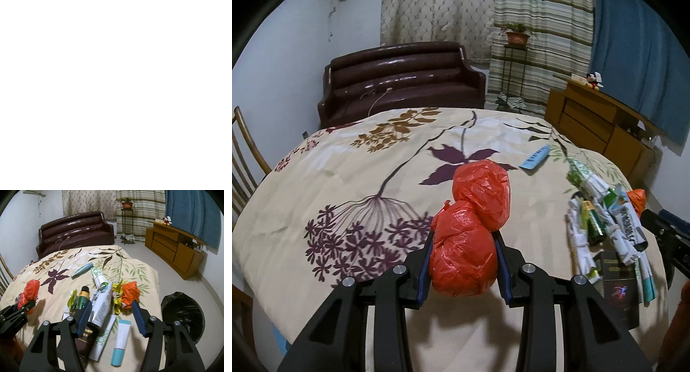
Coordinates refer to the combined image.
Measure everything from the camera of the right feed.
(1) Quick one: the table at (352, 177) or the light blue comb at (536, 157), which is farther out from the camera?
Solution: light blue comb
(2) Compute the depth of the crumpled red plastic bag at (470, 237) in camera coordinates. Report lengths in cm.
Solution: 8.8
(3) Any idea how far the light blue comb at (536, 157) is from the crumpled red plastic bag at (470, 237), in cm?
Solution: 20.5
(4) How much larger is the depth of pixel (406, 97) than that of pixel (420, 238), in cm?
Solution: 135.4
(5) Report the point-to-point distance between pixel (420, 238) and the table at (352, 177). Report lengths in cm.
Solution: 14.3
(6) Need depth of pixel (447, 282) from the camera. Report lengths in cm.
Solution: 7.8
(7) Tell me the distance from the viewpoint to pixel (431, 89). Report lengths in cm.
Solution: 171.9
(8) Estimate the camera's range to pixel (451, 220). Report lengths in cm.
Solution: 9.4
